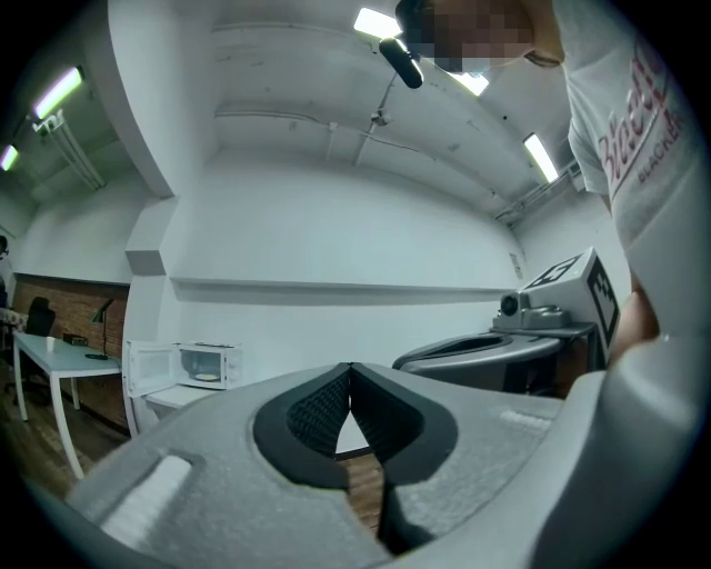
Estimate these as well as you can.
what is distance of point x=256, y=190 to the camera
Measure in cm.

About 135.9 cm.

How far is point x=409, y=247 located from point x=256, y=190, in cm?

Roughly 166.0 cm.

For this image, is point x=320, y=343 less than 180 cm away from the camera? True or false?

true

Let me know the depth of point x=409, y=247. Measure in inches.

It's about 68.2 in away.

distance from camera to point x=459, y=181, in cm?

It's about 217.2 cm away.

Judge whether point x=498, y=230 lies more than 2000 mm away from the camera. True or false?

true

